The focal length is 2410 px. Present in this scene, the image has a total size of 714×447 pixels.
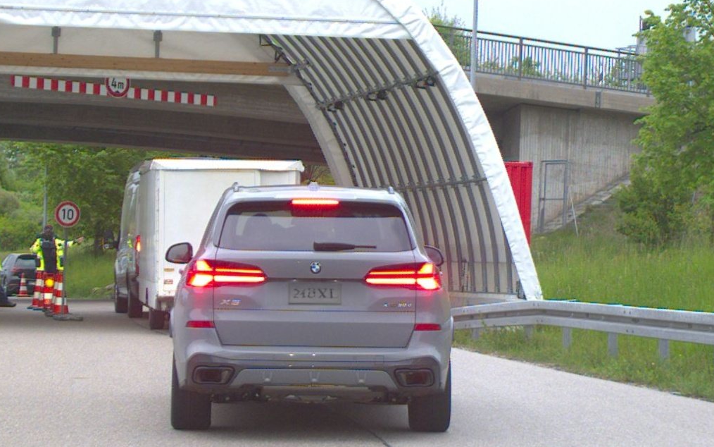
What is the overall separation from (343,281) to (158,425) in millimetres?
2638

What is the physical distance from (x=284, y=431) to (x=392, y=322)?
6.52 ft

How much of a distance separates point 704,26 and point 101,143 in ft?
90.8

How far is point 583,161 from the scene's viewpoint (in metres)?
66.6

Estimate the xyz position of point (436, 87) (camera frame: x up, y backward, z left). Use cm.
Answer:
(217, -3906, -128)

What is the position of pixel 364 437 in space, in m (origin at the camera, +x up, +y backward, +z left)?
(-1.50, -17.03, -0.05)

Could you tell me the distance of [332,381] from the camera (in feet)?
52.0

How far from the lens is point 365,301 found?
15972mm

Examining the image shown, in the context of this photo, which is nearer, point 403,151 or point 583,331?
point 583,331

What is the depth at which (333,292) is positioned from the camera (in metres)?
16.0

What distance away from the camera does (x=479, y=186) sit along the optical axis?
128ft

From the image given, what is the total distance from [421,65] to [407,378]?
23.3 m

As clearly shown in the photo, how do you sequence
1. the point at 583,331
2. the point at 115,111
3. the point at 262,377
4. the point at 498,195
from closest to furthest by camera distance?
the point at 262,377 → the point at 583,331 → the point at 498,195 → the point at 115,111

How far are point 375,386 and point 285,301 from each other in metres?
0.82

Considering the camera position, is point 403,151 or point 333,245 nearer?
point 333,245

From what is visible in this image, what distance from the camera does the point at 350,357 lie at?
16.0m

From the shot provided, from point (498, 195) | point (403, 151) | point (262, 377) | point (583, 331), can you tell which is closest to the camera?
point (262, 377)

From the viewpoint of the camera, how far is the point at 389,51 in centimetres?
4023

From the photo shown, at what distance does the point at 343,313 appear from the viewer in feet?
52.3

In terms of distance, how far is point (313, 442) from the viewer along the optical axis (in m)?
16.7

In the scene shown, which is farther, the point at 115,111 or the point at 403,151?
the point at 115,111

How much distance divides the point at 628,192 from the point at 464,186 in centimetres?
2824

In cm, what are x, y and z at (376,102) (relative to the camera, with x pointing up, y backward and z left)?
(215, -4320, -35)
